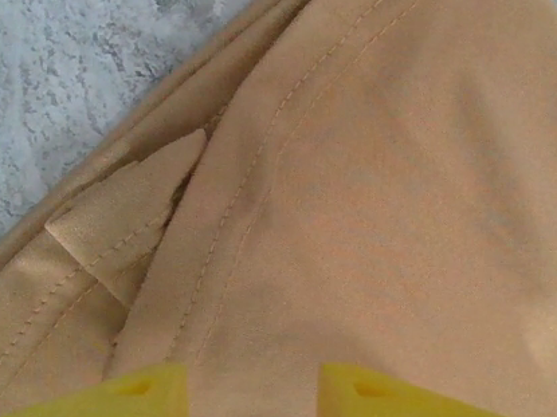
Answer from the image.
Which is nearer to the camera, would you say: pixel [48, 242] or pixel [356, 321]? pixel [48, 242]
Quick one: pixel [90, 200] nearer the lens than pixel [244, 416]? yes
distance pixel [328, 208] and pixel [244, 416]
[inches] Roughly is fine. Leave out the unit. 2
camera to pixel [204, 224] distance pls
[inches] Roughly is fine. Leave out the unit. 5
